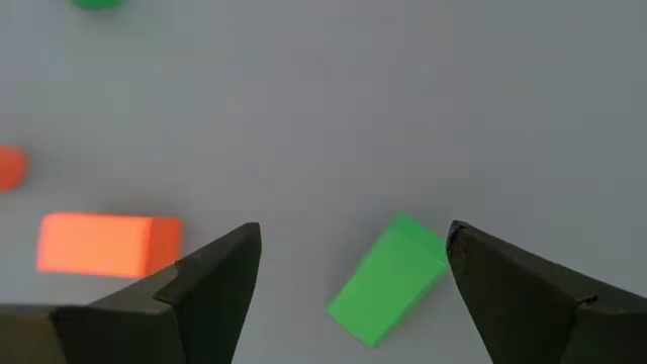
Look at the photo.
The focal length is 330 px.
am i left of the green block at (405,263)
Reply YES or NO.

YES

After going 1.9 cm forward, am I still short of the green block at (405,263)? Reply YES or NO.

YES

